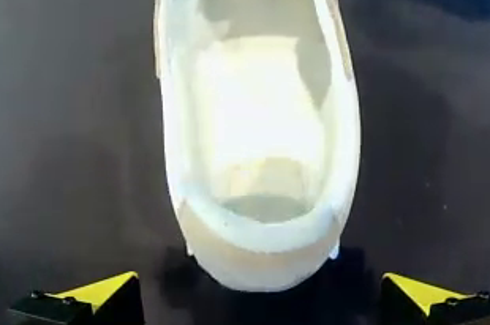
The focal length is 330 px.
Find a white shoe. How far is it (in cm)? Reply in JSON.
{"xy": [258, 82], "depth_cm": 21.9}
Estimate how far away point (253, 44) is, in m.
0.221
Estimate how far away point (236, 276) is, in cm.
9.6
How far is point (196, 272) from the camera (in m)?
0.201
